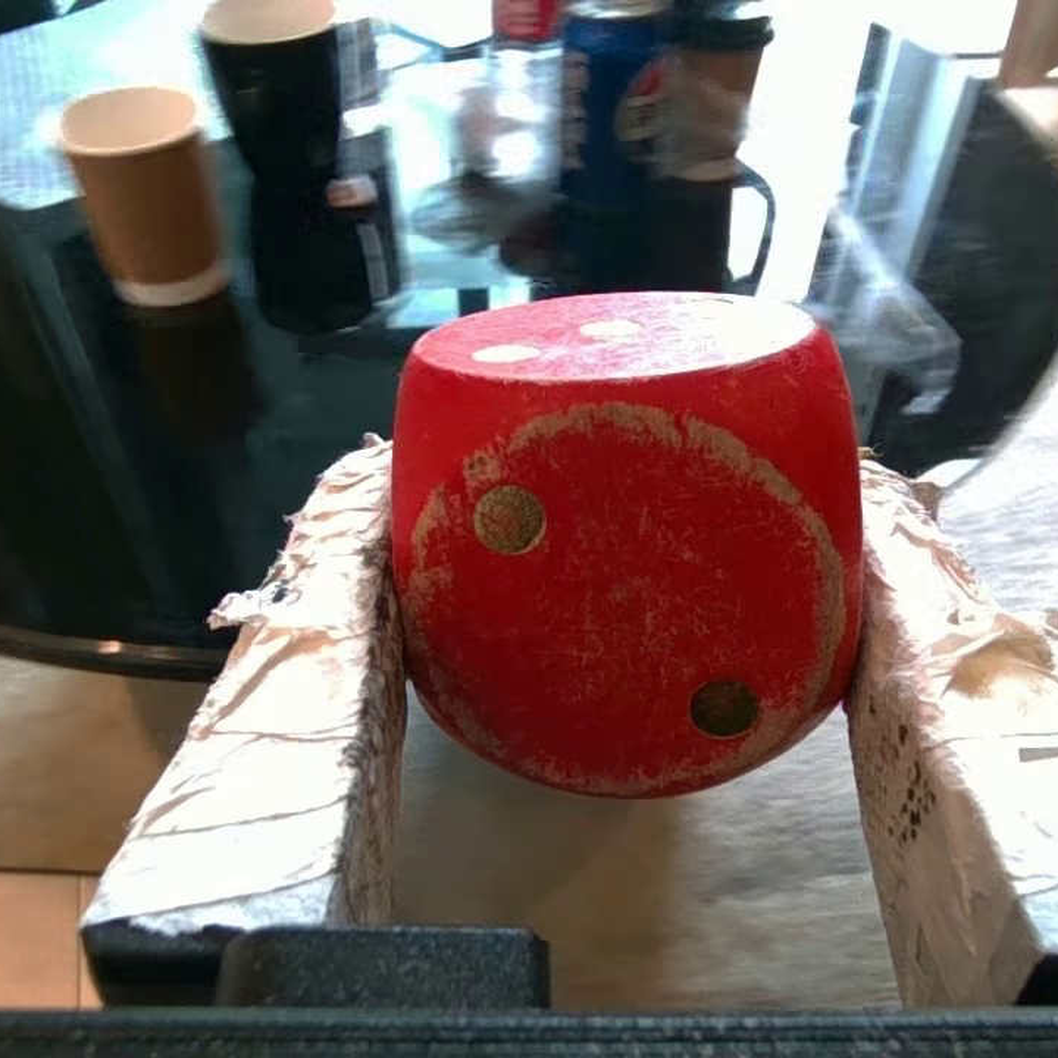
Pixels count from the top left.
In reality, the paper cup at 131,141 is 6.5 cm wide.
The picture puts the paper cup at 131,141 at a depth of 44.9 cm.
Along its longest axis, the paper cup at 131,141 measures 11.0 cm.
